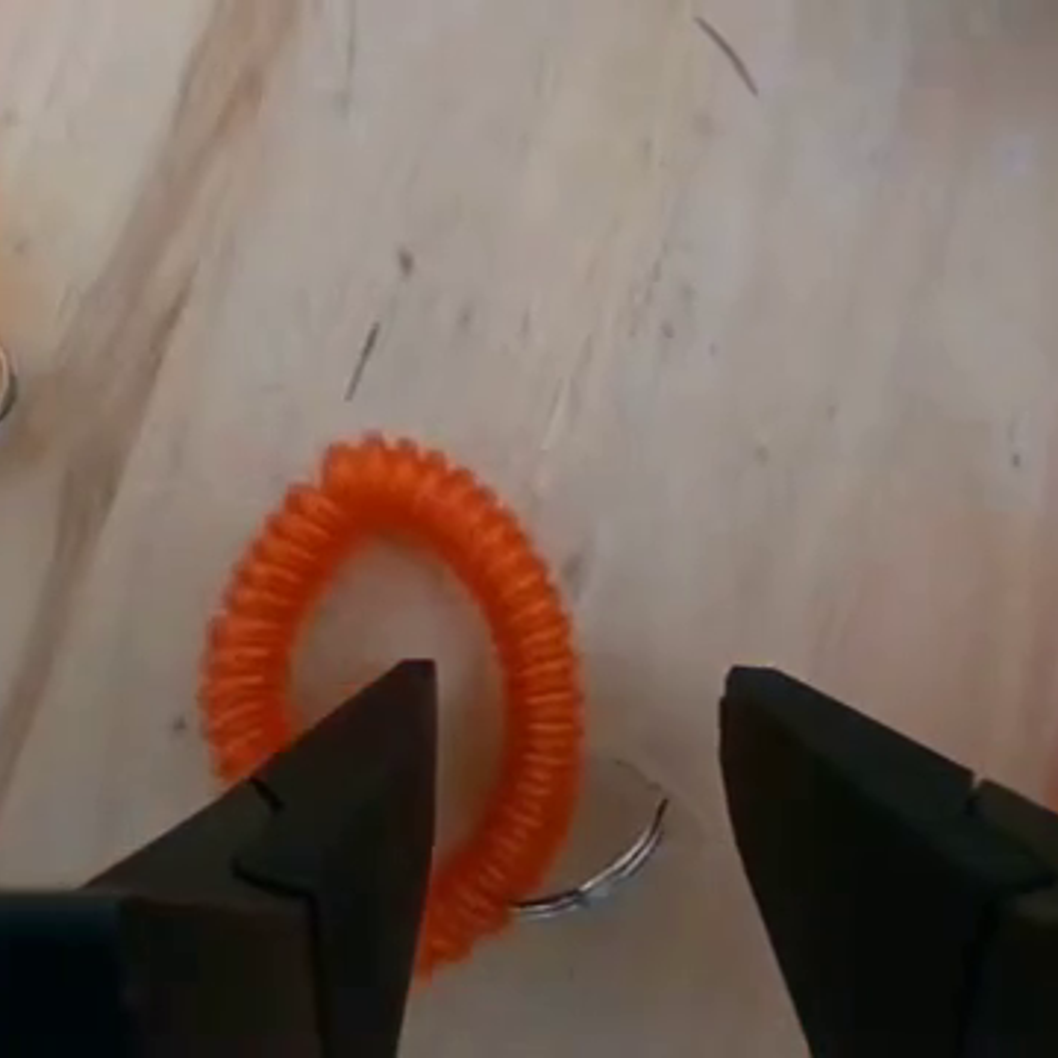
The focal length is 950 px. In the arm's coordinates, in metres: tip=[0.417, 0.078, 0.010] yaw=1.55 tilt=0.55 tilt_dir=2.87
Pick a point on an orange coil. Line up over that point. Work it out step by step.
Orange coil: at (542, 683)
Going straight down, the gripper lands at: (576, 694)
Offset right in the picture: about -0.004 m
Offset up in the picture: about 0.002 m
Picture right, in the arm's axes = (cos(yaw), sin(yaw)) = (cos(1.55), sin(1.55)) = (0.021, 1.000)
Picture up, in the arm's axes = (-sin(yaw), cos(yaw)) = (-1.000, 0.021)
Move = offset right * picture right + offset up * picture up = -0.004 * (0.021, 1.000) + 0.002 * (-1.000, 0.021) = (-0.002, -0.004) m
Target = tip + move = (0.417, 0.078) + (-0.002, -0.004) = (0.415, 0.074) m
Distance to move = sqrt((-0.002)^2 + (-0.004)^2) = 0.004 m
Lined up before moving (within 0.02 m)? 0.004 < 0.02, so yes
